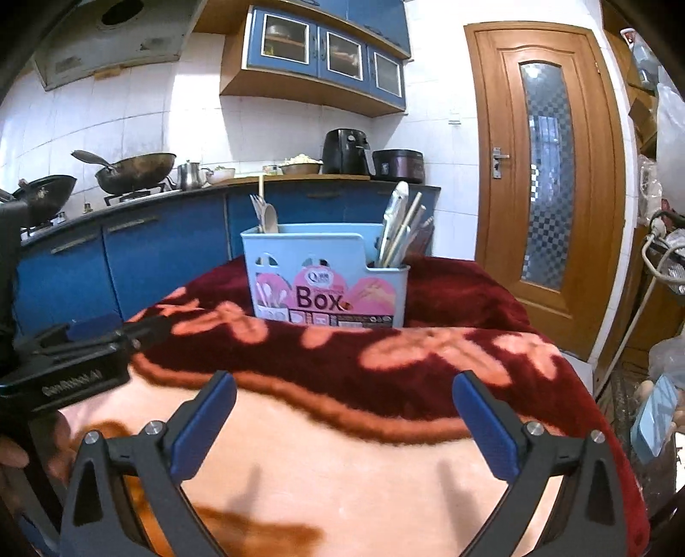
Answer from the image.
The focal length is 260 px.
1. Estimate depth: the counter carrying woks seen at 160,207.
Measured from the camera, the counter carrying woks seen at 160,207 is 21.7 in away.
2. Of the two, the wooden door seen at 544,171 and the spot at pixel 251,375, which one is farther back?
Ranking the wooden door seen at 544,171 and the spot at pixel 251,375 by depth, the farther comes out as the wooden door seen at 544,171.
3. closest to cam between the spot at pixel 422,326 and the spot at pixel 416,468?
Between the spot at pixel 422,326 and the spot at pixel 416,468, the lens is nearest to the spot at pixel 416,468.
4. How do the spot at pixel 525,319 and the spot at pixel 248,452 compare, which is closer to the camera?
Between the spot at pixel 525,319 and the spot at pixel 248,452, the lens is nearest to the spot at pixel 248,452.
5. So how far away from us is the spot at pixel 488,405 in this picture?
The distance from the camera to the spot at pixel 488,405 comes out to 3.1 in.
